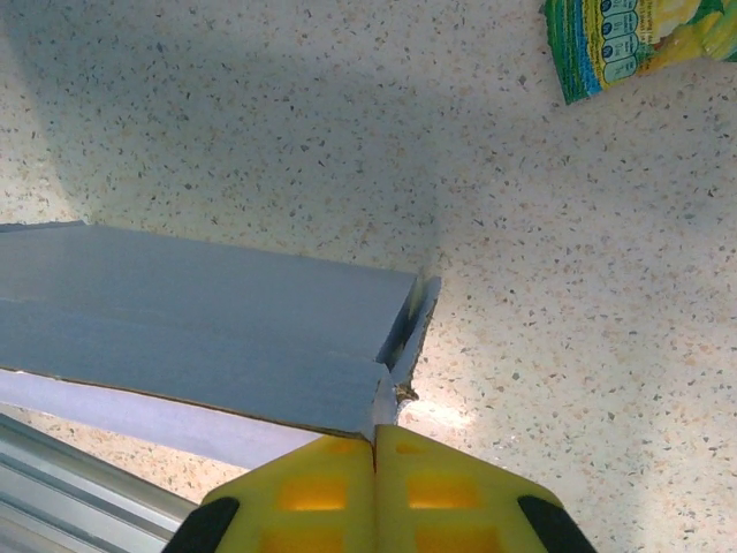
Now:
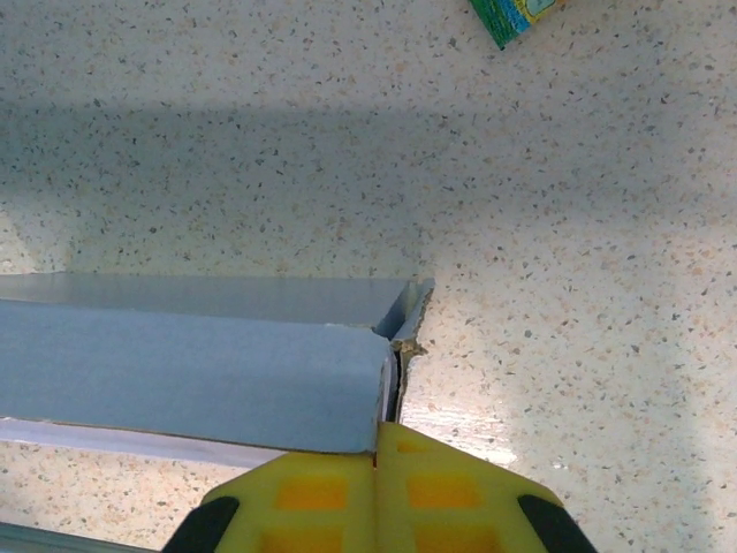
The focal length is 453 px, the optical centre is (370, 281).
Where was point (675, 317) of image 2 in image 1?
[656, 397]
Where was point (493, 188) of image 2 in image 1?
[521, 233]
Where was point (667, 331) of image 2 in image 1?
[645, 408]
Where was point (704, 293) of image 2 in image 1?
[690, 383]
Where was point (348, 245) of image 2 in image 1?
[369, 251]
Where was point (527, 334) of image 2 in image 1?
[515, 377]
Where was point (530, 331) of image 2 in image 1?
[518, 374]
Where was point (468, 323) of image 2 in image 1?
[463, 351]
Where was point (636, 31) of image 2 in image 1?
[705, 117]
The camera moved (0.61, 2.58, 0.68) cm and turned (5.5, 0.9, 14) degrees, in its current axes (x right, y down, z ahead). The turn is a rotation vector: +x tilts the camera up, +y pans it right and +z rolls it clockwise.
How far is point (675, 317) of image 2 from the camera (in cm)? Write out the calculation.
Match in image 1: (656, 397)
Lens distortion: small
Without the rotation = (656, 397) rotated by (-5.5, -0.9, -14) degrees = (677, 369)
Disparity in y = 369 − 317 = 52 px
Pixels from centre = 369 − 281 = 88 px
Depth = (focal length × move down − pixels from centre × move ahead) ÷ disparity = (453 × 2.58 − 88 × 0.68) ÷ 52 = (1168.74 − 59.84) ÷ 52 = 1108.9 ÷ 52 = 21.3 cm
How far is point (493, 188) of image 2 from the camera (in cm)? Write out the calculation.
Match in image 1: (521, 233)
Lens distortion: small
Without the rotation = (521, 233) rotated by (-5.5, -0.9, -14) degrees = (501, 243)
Disparity in y = 243 − 188 = 55 px
Pixels from centre = 243 − 281 = -38 px
Depth = (focal length × move down − pixels from centre × move ahead) ÷ disparity = (453 × 2.58 − (-38) × 0.68) ÷ 55 = (1168.74 − (-25.84)) ÷ 55 = 1194.58 ÷ 55 = 21.7 cm
